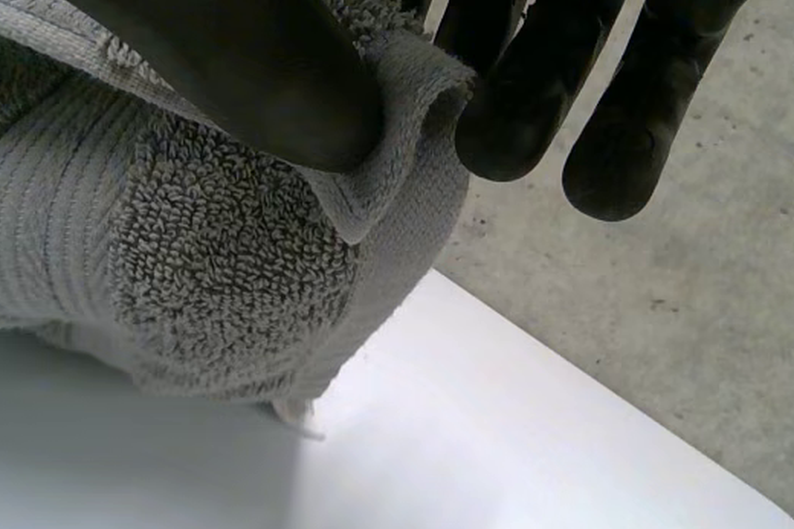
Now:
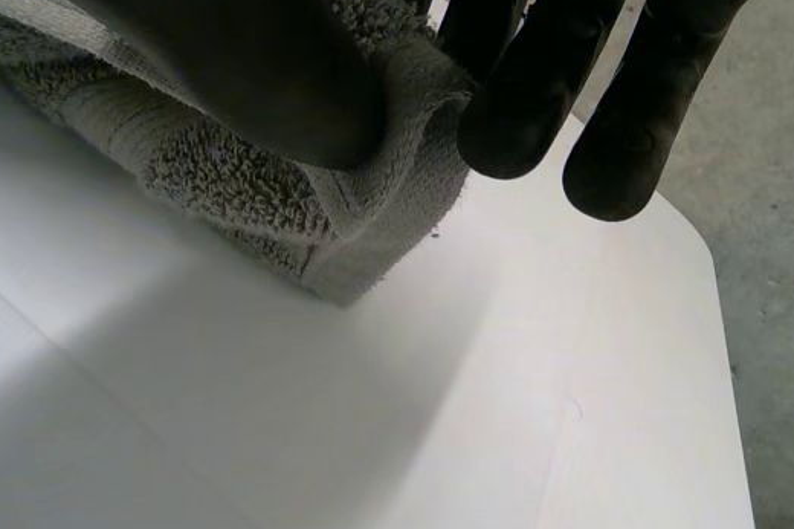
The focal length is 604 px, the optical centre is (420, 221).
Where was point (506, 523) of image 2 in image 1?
out of view
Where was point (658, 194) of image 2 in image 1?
[745, 485]
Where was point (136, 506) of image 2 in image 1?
out of view
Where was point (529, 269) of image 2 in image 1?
out of view
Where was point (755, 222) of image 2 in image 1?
out of view
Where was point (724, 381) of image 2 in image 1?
out of view
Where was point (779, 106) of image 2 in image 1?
out of view
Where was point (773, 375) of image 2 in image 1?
out of view
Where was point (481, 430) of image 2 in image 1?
out of view
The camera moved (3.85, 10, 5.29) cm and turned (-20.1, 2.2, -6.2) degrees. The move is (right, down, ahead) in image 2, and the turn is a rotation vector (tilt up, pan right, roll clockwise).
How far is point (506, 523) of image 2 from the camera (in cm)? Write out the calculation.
Same point in image 1: out of view, so can't triangulate
Depth by eye ≈ 20.6 cm
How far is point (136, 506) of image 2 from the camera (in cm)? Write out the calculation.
Same point in image 1: out of view, so can't triangulate
Depth by eye ≈ 13.9 cm
